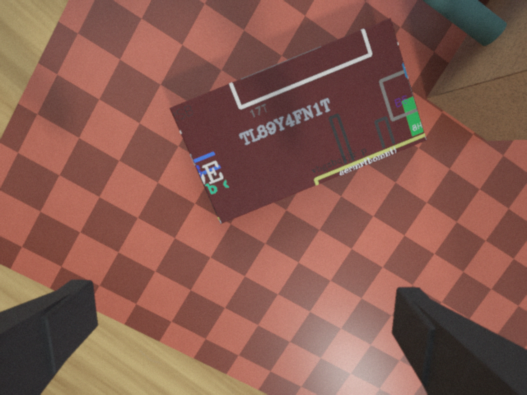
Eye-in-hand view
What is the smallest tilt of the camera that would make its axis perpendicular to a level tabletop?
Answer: roughly 10 deg
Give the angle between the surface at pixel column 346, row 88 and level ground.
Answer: roughly 0 deg
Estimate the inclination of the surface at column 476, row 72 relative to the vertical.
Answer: roughly 0 deg
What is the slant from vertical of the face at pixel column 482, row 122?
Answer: roughly 0 deg
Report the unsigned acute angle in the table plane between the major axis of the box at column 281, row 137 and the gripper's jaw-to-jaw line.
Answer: roughly 22 deg
